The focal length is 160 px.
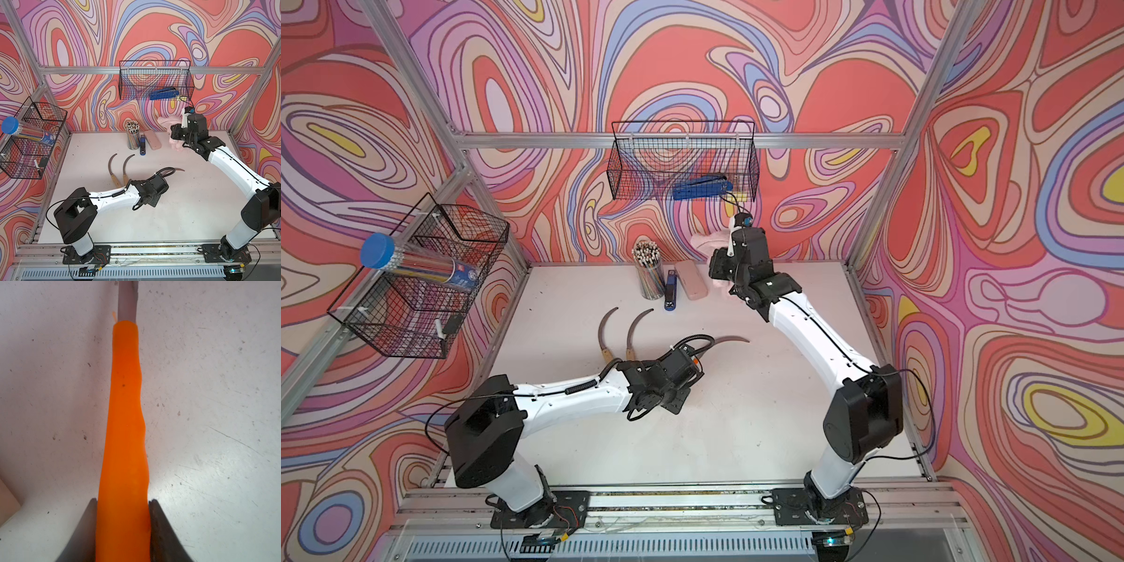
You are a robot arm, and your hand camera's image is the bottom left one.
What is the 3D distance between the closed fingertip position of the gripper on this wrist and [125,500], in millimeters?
29

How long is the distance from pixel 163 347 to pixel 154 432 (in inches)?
2.85

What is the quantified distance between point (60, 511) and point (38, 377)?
12.3 cm

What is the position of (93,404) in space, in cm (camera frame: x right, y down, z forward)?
(-4.4, -1.5, 14.3)

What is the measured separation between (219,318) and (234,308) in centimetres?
1.5

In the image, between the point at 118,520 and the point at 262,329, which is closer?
the point at 118,520

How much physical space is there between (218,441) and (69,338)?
0.535 feet

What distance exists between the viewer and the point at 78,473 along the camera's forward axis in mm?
144

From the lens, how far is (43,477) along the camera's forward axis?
0.468ft

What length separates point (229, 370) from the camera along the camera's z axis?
0.148 m

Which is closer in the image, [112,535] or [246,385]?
[112,535]

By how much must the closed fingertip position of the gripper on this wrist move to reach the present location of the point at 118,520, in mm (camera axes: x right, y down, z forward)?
(2, -9, -28)

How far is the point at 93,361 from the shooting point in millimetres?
142

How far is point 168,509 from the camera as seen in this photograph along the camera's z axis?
149 mm

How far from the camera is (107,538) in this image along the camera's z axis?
0.064 meters

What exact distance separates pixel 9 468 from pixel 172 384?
17.4 centimetres

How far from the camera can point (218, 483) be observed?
0.150 m

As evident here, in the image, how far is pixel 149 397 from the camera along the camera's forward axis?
14.5 cm

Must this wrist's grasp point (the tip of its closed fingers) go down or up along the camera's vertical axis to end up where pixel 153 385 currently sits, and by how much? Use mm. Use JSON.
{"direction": "up", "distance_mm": 80}

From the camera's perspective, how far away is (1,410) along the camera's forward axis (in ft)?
0.457

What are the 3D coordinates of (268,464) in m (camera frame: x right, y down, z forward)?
(0.109, 0.035, 0.152)

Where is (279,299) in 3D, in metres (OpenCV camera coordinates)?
(0.117, -0.097, 0.148)

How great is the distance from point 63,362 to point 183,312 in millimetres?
118

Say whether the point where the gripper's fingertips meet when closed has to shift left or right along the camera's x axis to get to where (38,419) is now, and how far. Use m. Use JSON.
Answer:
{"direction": "left", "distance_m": 0.087}

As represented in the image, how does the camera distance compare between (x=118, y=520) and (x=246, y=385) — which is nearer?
(x=118, y=520)
